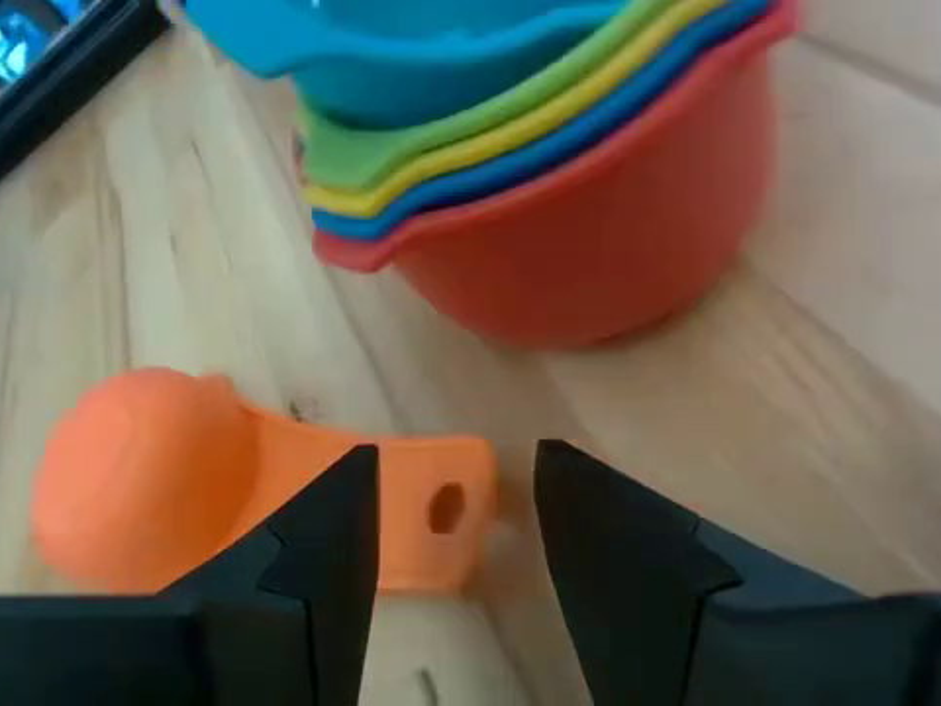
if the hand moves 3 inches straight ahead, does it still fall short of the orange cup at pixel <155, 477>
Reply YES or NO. NO
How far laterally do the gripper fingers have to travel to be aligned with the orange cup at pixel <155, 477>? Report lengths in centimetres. left: 6 centimetres
